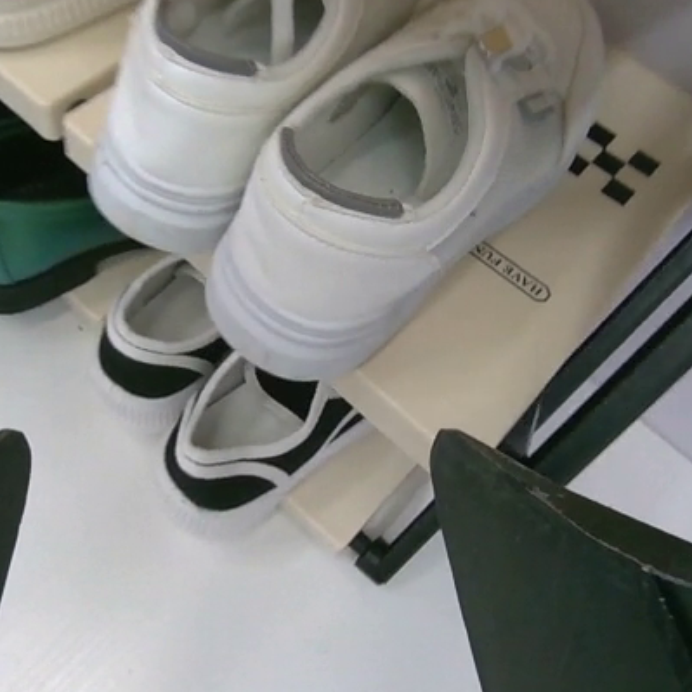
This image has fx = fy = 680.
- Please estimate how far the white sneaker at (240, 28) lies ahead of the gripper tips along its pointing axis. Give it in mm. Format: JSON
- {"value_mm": 174}
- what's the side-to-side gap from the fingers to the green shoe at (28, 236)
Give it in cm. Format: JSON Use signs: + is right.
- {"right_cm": -13.3}
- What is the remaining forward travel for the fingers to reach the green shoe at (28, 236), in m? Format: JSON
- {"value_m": 0.251}
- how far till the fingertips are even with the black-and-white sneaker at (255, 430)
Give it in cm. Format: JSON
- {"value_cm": 13.5}
